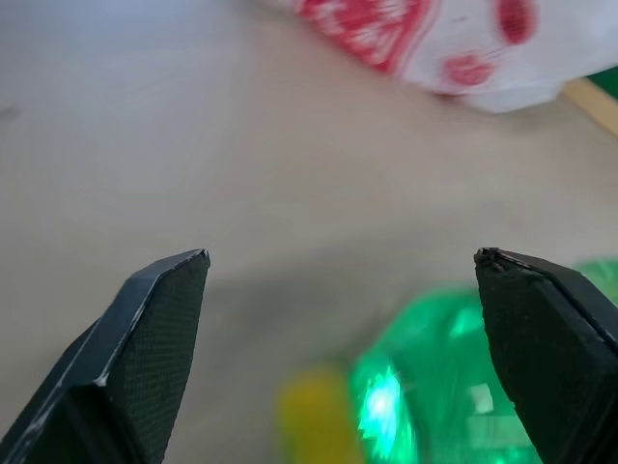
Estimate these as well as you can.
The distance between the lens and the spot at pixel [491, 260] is 3.6 inches.
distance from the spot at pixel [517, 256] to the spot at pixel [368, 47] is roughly 8.1 inches
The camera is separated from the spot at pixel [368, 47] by 9.9 inches.
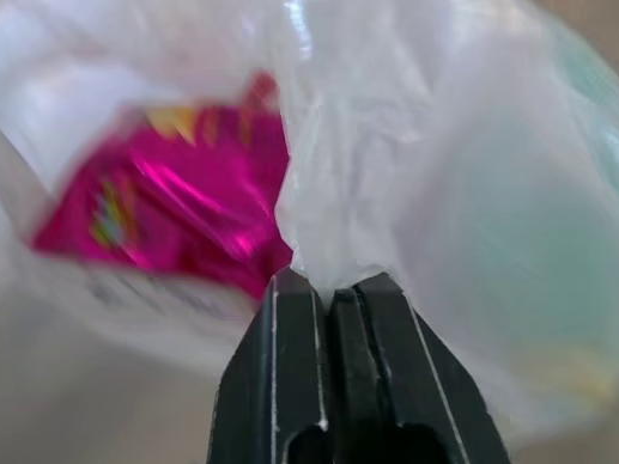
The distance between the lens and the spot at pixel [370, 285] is 3.1 inches.
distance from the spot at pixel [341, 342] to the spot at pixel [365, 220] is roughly 1.3 inches
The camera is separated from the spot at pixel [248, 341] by 2.7 inches.
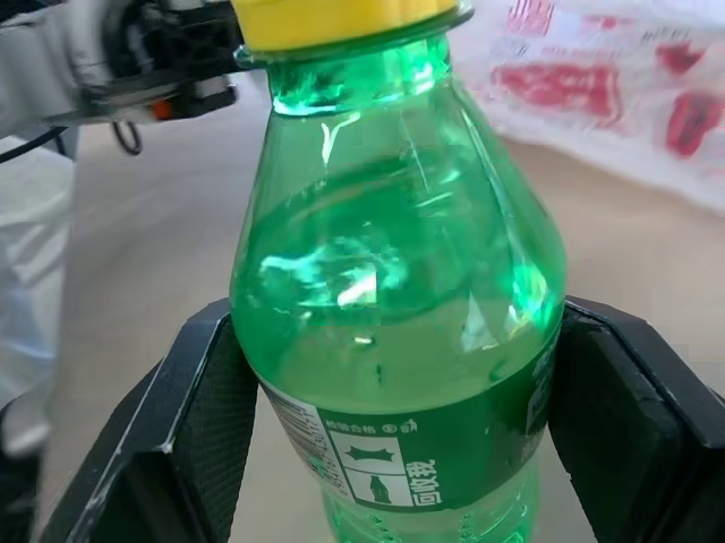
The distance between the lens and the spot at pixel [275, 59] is 2.4 inches.
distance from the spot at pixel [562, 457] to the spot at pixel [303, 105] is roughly 3.0 inches
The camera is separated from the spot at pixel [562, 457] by 3.2 inches.
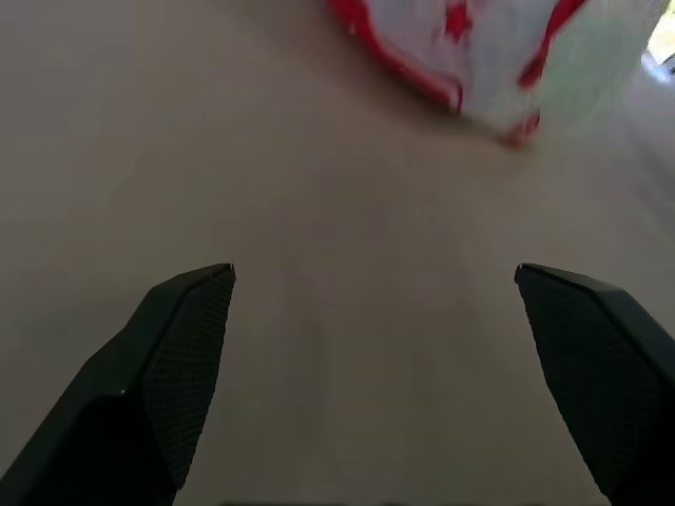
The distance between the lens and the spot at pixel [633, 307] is 2.8 inches.
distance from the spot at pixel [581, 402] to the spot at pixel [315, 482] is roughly 2.3 inches
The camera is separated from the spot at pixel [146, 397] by 2.4 inches.
